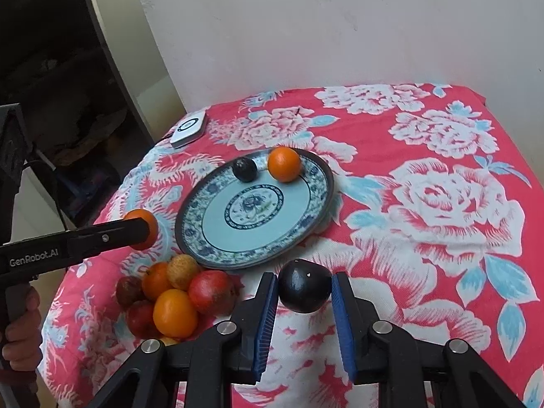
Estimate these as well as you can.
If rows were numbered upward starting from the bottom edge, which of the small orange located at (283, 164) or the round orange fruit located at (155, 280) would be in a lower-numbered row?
the round orange fruit
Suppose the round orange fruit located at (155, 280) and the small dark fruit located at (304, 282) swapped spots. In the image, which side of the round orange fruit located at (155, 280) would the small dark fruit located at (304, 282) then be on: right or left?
left
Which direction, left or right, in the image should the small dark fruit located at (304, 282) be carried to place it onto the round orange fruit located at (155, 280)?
left
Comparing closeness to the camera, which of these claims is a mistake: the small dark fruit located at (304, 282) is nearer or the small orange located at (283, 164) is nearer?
the small orange is nearer
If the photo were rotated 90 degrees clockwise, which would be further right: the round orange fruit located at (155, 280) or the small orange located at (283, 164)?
the small orange
